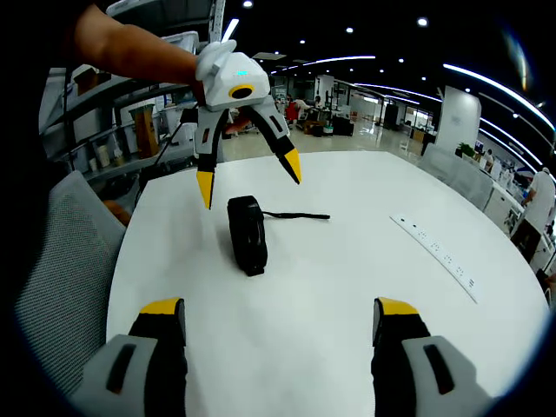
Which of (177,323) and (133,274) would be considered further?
(133,274)

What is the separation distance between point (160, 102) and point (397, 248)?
16.115ft

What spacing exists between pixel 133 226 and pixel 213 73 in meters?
0.36

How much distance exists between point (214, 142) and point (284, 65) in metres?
6.83

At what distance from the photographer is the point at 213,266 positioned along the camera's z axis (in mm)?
257

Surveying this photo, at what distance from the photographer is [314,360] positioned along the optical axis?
0.15m

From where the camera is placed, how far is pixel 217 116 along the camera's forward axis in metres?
0.20

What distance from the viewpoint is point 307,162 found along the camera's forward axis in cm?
62.9

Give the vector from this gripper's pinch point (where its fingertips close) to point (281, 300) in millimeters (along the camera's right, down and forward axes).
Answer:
(-2, 48, 93)

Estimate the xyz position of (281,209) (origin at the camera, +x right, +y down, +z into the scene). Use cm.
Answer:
(0.1, -1.1, 38.1)

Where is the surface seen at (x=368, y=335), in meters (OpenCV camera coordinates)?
(0.109, 0.149, 0.171)

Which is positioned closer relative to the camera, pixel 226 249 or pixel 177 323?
pixel 177 323

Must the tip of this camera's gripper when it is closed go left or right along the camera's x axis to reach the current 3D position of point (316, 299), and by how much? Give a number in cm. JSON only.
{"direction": "right", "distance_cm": 4.3}

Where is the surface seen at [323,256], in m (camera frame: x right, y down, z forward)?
(0.068, 0.066, 0.280)

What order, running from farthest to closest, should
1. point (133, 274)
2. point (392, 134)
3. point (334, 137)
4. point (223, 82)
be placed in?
point (392, 134) → point (334, 137) → point (133, 274) → point (223, 82)

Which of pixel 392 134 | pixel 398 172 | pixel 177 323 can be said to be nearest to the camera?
pixel 177 323

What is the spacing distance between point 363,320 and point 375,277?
0.08m

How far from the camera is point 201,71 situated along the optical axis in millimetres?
144

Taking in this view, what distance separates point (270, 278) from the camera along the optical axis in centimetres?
24.6

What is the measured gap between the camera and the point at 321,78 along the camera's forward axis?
4588 millimetres

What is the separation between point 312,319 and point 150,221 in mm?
369

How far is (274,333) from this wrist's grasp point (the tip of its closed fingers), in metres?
0.09

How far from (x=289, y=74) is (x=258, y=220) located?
22.218 feet

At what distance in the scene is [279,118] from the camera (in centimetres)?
22.0

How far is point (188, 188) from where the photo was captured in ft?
1.49

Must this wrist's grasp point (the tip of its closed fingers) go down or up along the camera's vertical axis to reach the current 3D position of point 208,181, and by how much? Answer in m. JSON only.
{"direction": "up", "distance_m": 0.105}

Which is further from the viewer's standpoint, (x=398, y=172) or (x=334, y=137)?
(x=334, y=137)
